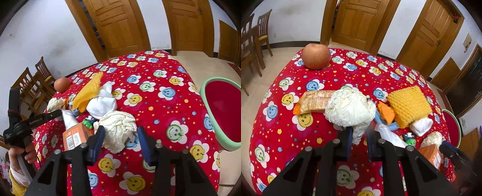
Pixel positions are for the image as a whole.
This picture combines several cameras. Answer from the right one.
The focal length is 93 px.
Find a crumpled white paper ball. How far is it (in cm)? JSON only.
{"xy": [350, 109], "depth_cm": 9.3}
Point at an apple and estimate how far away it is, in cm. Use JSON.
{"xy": [316, 56], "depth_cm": 17.6}
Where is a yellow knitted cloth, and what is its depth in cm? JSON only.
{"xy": [409, 105], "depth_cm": 15.1}
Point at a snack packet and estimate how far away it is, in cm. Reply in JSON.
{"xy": [314, 102], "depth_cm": 13.3}
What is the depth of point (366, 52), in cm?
154.8
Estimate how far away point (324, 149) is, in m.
0.06
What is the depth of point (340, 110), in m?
0.09
